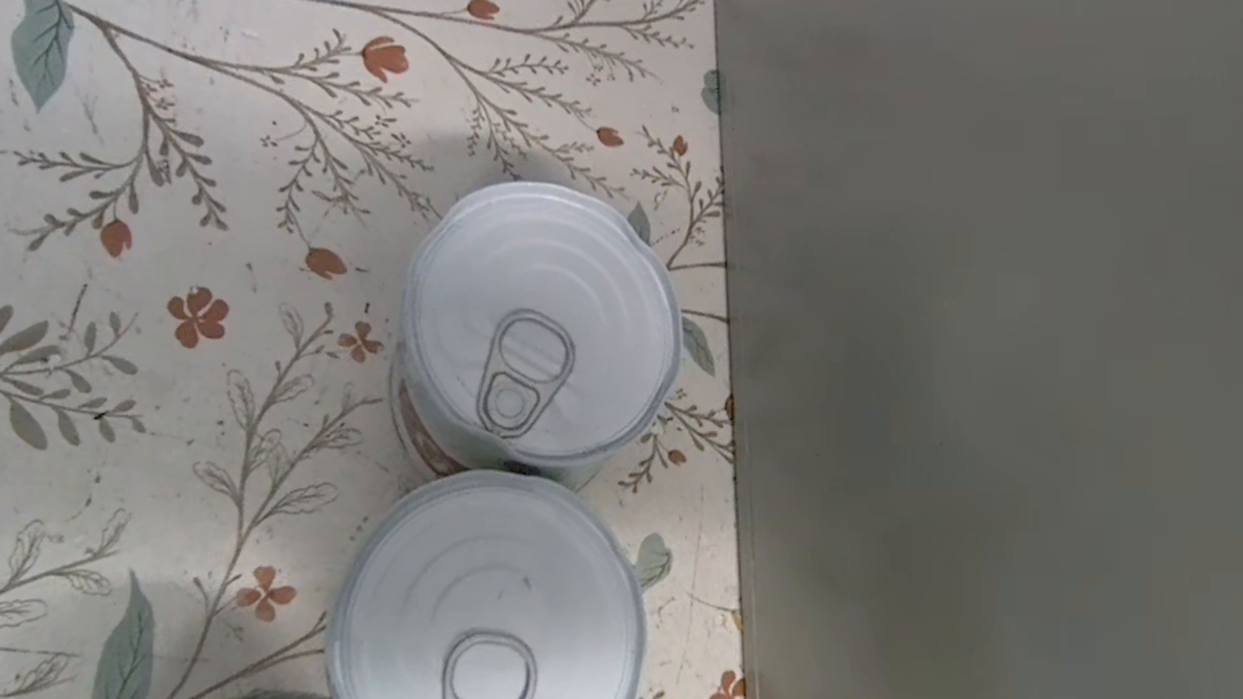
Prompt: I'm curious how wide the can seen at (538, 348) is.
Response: Approx. 0.075 m

